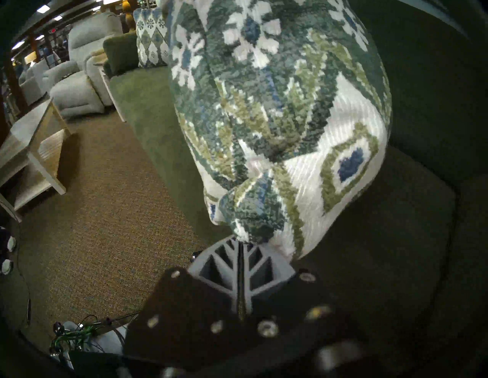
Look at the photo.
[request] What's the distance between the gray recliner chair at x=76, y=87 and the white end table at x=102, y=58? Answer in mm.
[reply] 485 mm
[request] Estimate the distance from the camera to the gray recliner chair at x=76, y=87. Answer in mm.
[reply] 1587 mm
